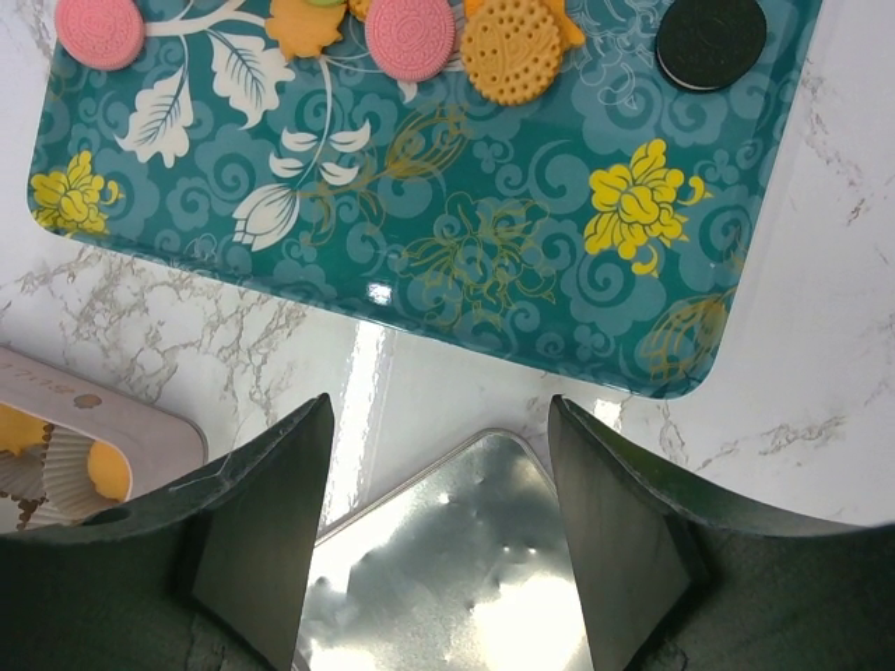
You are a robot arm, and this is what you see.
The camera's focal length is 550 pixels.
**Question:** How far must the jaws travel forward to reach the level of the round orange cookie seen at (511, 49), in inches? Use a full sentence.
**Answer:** The gripper's remaining advance to be level with the round orange cookie seen at (511, 49) is 7.2 in.

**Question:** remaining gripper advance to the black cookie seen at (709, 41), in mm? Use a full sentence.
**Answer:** The forward distance from the fingertips along the tool axis to the black cookie seen at (709, 41) is 179 mm.

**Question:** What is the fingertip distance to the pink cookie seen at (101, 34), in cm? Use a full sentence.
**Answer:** The gap from the gripper tips to the pink cookie seen at (101, 34) is around 30.3 cm.

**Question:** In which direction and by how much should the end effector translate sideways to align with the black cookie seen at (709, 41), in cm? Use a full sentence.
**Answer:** Taken left-right from the claw, the black cookie seen at (709, 41) is located 12.3 cm right.

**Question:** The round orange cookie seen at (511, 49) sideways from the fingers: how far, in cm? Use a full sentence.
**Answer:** Relative to the jaws, the side-to-side position of the round orange cookie seen at (511, 49) is 3.4 cm right.

